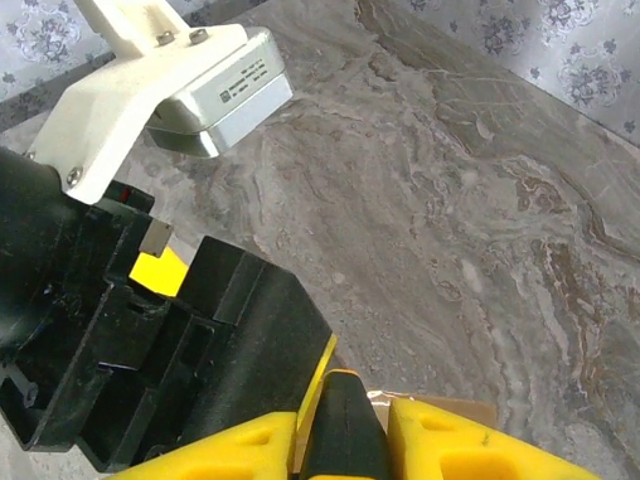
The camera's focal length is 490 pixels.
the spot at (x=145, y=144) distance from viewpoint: 20 inches.
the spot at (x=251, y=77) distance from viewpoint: 6 inches.
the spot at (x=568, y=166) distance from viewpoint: 19 inches.
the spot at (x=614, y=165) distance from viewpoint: 19 inches.
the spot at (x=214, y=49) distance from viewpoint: 6 inches.
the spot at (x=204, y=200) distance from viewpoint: 18 inches.
